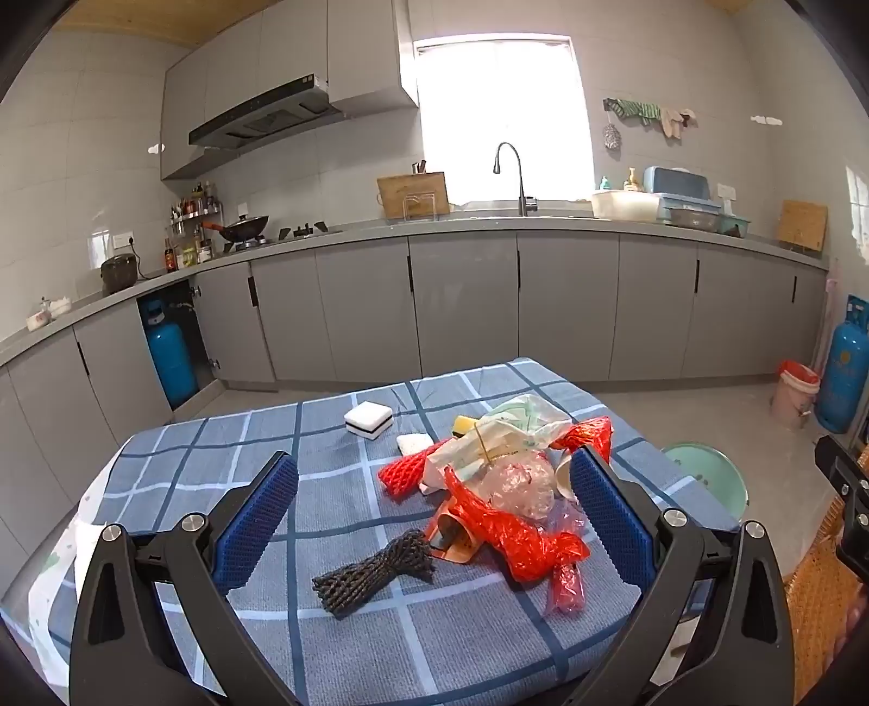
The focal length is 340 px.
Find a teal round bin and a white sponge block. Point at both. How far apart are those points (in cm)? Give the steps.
Teal round bin: pixel (704, 461), depth: about 47.7 cm
White sponge block: pixel (366, 420), depth: about 47.9 cm
Offset in the image plane: about 64.9 cm
Depth offset = 47.9 - 47.7 = 0.2 cm
Distance = sqrt(offset in the image plane^2 + depth offset^2) = sqrt(64.9^2 + 0.2^2) = 64.9 cm
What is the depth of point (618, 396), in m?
1.368
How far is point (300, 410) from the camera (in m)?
0.573
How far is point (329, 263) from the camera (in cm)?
136.9
